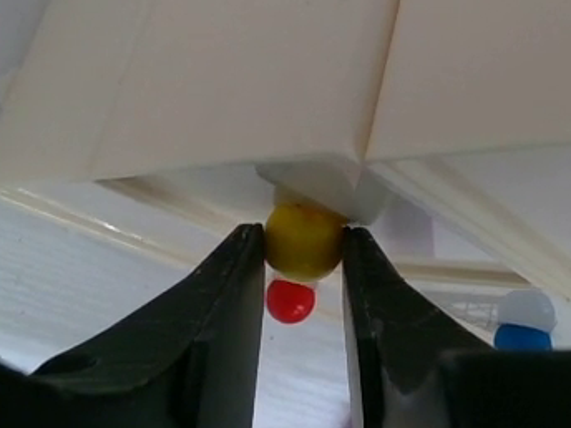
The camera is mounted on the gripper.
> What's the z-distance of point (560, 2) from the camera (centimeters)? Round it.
About 8 centimeters from the camera.
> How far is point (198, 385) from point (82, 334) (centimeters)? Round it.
About 17 centimeters apart.
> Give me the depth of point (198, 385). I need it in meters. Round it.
Looks like 0.08 meters.
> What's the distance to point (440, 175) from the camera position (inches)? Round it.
Around 4 inches.
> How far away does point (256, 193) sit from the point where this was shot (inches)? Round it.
5 inches, roughly.
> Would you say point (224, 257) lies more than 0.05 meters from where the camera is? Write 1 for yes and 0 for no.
1
